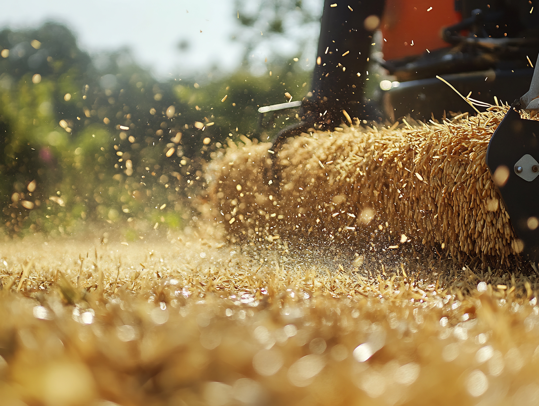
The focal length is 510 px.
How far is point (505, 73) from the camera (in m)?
1.209
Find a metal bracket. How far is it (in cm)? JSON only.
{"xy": [276, 108], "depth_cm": 138.2}
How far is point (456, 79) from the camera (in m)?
1.270
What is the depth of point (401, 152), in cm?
107.6
